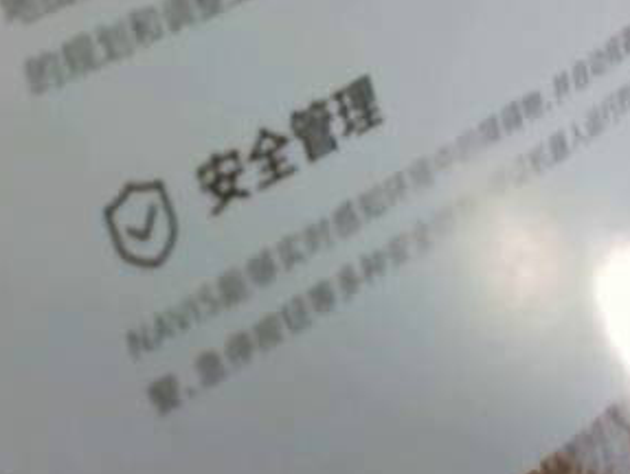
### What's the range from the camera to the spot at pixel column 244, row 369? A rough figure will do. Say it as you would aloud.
Eleven centimetres.

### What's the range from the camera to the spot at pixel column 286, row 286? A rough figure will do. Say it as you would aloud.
Eleven centimetres.

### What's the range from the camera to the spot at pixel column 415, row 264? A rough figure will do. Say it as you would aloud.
Twelve centimetres.

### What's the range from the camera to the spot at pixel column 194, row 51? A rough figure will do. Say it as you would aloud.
Eleven centimetres.

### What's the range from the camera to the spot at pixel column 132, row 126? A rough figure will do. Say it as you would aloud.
Ten centimetres.

